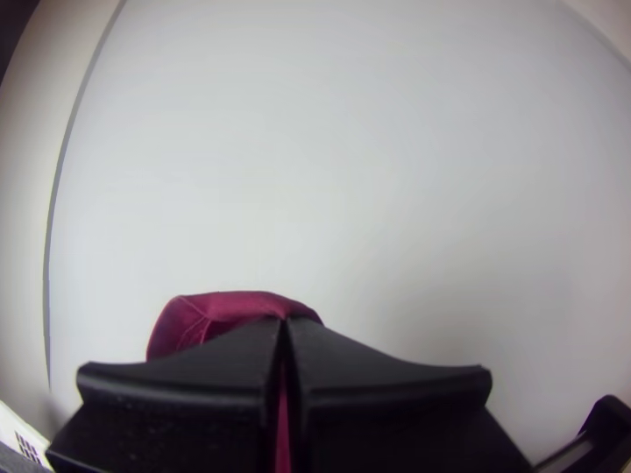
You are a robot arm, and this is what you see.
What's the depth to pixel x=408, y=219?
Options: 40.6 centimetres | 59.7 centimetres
40.6 centimetres
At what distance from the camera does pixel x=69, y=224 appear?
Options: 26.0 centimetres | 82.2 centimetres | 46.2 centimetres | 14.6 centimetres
46.2 centimetres
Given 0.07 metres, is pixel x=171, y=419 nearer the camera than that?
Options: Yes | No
Yes
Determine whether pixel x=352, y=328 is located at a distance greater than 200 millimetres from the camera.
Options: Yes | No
Yes
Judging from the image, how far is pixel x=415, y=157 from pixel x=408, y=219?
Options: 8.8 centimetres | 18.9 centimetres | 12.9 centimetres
8.8 centimetres
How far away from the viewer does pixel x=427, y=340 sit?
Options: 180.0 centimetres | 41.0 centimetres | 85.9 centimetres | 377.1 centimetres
41.0 centimetres
